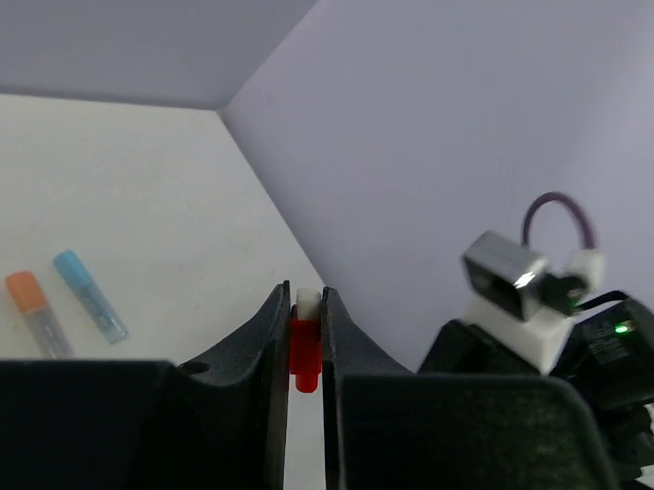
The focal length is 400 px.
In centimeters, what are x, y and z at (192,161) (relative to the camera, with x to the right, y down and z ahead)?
(-23.6, -15.3, 70.9)

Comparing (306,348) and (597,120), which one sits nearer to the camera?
(306,348)

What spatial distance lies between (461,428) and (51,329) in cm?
48.1

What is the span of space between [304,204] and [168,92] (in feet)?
1.077

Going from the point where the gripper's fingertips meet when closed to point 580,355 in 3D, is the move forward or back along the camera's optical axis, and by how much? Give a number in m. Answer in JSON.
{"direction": "forward", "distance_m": 0.106}

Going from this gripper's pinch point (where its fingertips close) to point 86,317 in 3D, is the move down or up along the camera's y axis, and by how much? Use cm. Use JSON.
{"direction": "down", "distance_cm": 6.2}

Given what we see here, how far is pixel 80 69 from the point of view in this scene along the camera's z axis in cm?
55.0

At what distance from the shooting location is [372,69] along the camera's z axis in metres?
0.712

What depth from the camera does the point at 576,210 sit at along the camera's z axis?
0.614m

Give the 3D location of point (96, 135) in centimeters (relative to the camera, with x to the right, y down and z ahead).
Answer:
(-33.7, -16.6, 58.3)

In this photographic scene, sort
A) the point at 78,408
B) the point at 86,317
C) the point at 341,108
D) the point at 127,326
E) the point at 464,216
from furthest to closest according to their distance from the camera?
the point at 341,108 → the point at 464,216 → the point at 127,326 → the point at 86,317 → the point at 78,408

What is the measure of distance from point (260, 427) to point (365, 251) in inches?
29.02

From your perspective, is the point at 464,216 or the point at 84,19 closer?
the point at 84,19

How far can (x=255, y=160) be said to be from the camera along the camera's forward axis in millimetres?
866

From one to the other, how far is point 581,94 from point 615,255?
0.829ft

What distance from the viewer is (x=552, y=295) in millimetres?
210

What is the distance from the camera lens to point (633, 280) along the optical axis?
2.018 feet

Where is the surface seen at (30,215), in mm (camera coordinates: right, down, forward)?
(-342, -37, 458)

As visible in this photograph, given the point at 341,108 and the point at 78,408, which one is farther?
the point at 341,108

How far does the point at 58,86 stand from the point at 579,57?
0.746 m

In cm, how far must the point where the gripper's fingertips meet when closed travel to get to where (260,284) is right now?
54.4

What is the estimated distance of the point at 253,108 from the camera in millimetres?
838

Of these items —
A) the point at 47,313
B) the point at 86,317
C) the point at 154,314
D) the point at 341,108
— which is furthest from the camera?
the point at 341,108

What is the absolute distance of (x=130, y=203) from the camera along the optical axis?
1.867 ft

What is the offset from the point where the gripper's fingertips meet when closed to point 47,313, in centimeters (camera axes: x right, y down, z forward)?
(-28.2, 5.1, 26.1)

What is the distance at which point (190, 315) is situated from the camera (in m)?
0.550

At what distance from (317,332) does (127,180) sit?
0.552m
